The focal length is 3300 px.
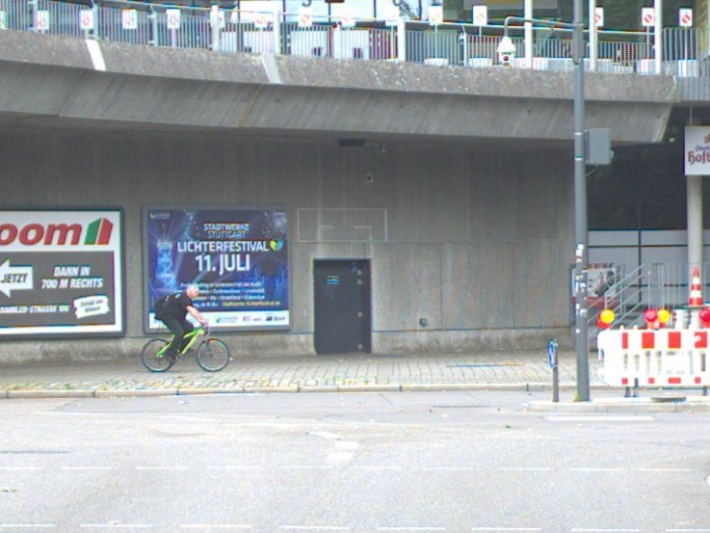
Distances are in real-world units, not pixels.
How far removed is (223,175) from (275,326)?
3.49m

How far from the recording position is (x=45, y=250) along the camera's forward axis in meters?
69.7

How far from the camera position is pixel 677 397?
47.7m

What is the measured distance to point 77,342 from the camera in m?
70.3

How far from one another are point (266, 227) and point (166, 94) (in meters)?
7.41

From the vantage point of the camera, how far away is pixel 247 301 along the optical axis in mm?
72361

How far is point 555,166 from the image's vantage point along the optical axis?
77295 mm

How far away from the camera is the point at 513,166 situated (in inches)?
3015

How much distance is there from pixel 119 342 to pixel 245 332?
309cm

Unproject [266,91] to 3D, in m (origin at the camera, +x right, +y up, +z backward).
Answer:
(-1.80, 3.54, -67.59)

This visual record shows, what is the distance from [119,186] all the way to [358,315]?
277 inches

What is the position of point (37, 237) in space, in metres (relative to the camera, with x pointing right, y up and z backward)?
(-6.65, 0.60, -69.56)

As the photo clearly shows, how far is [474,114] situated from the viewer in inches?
2796

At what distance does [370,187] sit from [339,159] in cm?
102

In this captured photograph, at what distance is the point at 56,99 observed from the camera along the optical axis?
210ft

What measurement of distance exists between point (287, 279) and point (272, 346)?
149 centimetres

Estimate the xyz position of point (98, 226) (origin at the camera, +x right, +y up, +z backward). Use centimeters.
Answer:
(-542, 82, -7040)

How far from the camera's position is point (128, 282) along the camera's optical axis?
232 ft
